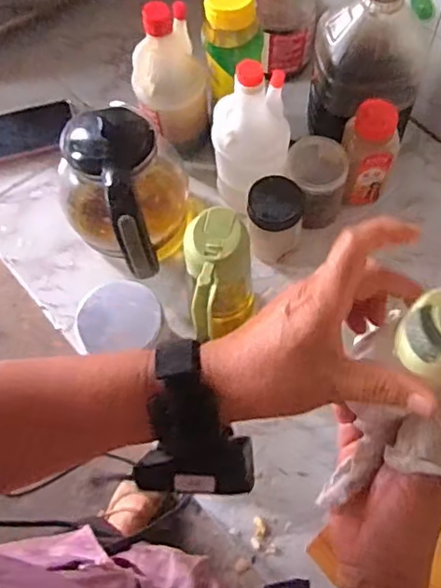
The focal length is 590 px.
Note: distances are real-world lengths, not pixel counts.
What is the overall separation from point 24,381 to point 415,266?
543mm

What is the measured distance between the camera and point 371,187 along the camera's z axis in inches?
28.27

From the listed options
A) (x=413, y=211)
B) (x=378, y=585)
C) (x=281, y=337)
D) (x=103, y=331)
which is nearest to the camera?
(x=281, y=337)

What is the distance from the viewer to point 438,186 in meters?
0.782

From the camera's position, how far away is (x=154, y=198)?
0.678m

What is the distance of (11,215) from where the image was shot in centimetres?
78.5

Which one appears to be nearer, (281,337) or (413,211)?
(281,337)

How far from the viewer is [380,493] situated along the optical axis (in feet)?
1.215

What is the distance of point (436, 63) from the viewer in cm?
72.9

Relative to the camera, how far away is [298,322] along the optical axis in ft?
1.077

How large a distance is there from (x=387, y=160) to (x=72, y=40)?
539 mm

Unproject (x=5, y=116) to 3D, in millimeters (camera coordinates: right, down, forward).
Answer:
(-296, -252, 841)

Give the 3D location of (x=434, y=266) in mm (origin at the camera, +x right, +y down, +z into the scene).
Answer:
(282, -37, 740)

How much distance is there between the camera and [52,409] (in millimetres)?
332

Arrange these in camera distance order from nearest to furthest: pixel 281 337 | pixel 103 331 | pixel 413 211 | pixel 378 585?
pixel 281 337 < pixel 378 585 < pixel 103 331 < pixel 413 211

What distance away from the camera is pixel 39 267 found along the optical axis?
2.526 ft

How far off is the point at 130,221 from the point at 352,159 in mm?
269

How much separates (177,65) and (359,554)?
53.7 centimetres

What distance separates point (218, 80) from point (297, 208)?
0.176 m

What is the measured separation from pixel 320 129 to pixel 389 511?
1.691 ft

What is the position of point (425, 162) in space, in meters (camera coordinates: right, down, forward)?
(0.294, -0.189, 0.797)

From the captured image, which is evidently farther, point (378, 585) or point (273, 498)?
point (273, 498)
